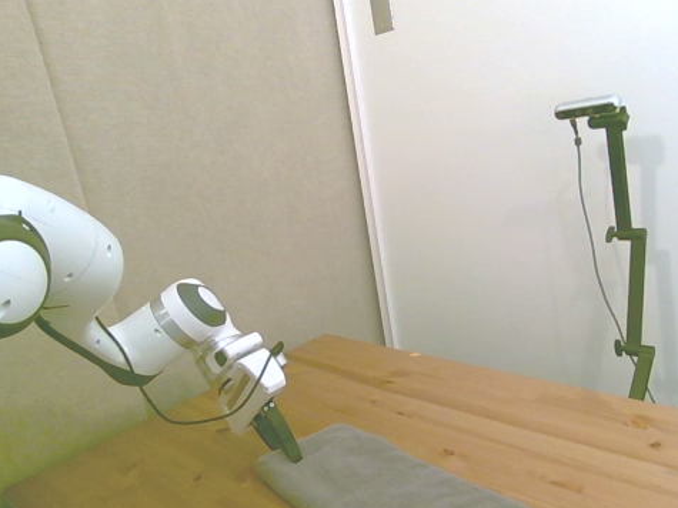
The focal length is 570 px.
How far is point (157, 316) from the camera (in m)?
0.818
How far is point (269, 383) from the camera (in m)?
0.837
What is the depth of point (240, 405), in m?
0.917
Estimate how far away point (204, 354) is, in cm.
89.7
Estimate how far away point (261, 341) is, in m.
0.888
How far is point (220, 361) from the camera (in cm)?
87.4
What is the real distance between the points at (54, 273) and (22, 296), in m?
0.128
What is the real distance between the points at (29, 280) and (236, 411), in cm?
51.2
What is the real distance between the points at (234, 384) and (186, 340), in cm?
11.8
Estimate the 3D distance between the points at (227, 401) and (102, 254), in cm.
40.1
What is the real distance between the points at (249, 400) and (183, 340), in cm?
14.1
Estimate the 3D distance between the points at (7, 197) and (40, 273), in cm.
10.2
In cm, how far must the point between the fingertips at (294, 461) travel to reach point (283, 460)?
2.0
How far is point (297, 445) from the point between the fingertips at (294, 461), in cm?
2.9
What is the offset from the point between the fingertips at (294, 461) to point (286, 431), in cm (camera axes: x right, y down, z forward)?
-1.1, -5.0, -0.9
